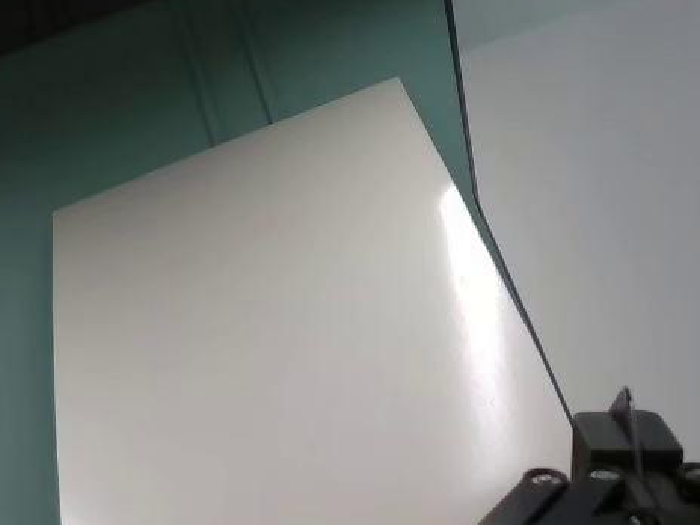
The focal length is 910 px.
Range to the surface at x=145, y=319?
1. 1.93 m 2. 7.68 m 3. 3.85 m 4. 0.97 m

1.

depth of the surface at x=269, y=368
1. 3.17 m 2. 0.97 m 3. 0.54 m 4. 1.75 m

4.

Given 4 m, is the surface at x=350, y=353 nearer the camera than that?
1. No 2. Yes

2.

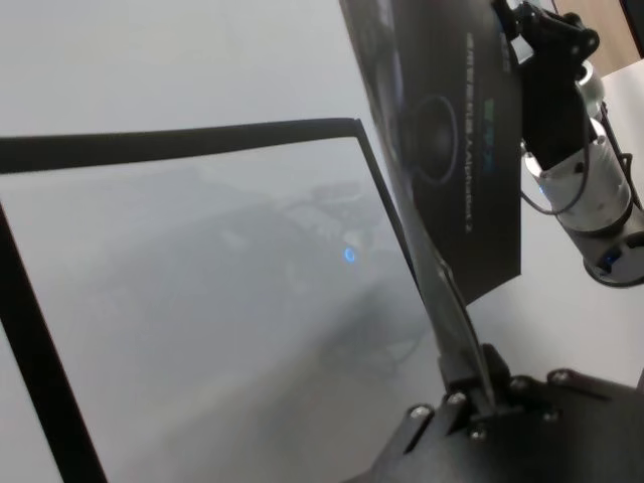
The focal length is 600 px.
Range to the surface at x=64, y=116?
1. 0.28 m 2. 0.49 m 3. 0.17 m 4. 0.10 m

1.

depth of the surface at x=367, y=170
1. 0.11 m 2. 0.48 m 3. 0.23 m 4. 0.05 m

2.

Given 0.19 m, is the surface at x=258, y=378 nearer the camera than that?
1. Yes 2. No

2.

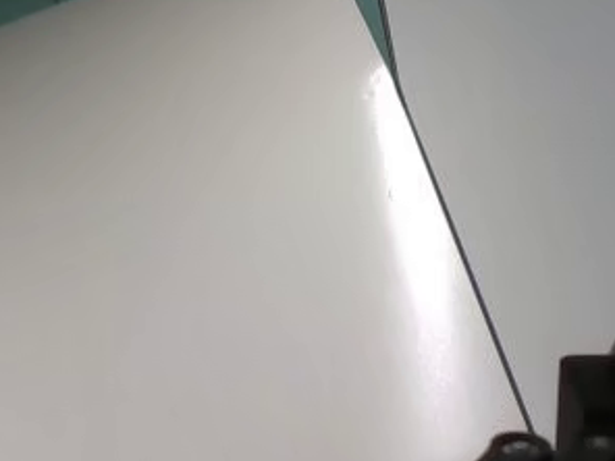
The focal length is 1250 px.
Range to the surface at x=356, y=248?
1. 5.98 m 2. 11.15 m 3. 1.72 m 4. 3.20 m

3.

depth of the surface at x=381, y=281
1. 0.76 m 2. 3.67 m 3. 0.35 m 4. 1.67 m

4.

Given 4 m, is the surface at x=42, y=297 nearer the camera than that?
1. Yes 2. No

1.

